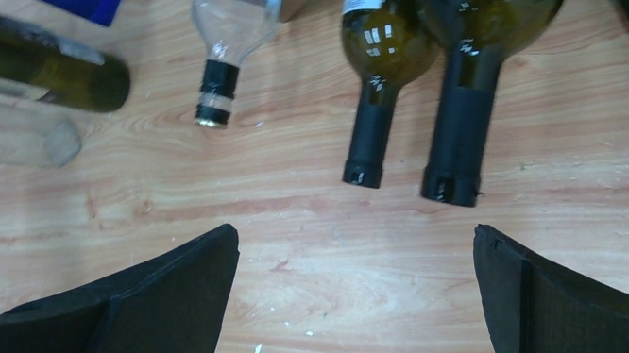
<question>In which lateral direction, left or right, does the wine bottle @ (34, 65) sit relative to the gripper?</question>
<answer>Left.</answer>
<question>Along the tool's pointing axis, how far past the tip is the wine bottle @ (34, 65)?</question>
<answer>Approx. 257 millimeters.</answer>
